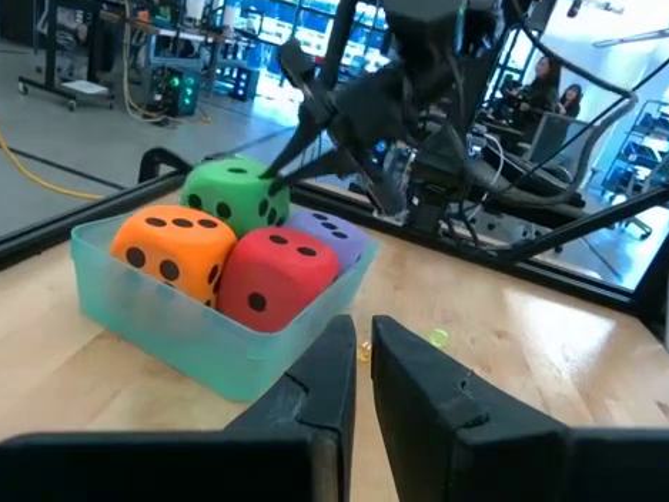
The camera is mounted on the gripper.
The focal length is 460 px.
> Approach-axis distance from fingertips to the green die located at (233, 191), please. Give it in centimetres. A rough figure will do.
31
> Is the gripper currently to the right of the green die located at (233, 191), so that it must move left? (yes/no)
Yes
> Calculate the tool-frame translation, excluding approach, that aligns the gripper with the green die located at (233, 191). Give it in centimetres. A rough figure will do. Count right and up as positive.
(-9, -4)
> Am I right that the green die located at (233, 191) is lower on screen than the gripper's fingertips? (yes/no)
No
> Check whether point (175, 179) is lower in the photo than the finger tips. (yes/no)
No
